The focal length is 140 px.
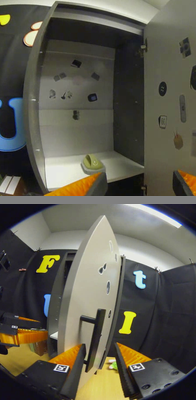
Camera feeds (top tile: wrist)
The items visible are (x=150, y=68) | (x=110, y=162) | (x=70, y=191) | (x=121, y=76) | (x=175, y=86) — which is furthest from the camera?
(x=121, y=76)

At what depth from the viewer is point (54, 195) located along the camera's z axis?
8.9cm

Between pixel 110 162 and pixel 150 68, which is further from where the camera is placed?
pixel 110 162

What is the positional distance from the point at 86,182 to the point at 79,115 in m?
0.532

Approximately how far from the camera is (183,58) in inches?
10.73

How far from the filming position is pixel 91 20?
1.417 feet

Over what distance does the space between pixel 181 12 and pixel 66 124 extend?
0.649 metres

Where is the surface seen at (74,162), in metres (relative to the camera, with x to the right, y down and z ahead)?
(-0.119, 0.298, 0.532)

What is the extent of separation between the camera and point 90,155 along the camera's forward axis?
48.5cm

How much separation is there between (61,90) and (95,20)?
1.229 feet

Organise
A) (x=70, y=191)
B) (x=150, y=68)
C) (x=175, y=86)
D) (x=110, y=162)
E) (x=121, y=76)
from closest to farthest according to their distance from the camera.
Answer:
(x=70, y=191), (x=175, y=86), (x=150, y=68), (x=110, y=162), (x=121, y=76)

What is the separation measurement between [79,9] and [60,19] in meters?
0.081

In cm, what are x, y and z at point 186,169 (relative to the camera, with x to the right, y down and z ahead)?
(18.9, 18.6, 22.8)

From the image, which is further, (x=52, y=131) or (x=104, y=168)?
(x=52, y=131)

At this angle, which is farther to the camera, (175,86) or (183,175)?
(175,86)

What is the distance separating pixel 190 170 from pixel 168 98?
21.2 centimetres

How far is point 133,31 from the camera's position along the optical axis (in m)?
0.478

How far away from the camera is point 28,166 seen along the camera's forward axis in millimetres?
633

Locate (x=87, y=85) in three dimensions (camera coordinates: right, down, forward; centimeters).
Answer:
(-5.3, -6.7, 68.1)

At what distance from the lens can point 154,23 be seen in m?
0.394

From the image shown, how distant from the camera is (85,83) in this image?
68.1 centimetres

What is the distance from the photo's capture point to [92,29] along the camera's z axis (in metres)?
0.503

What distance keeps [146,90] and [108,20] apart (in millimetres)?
333
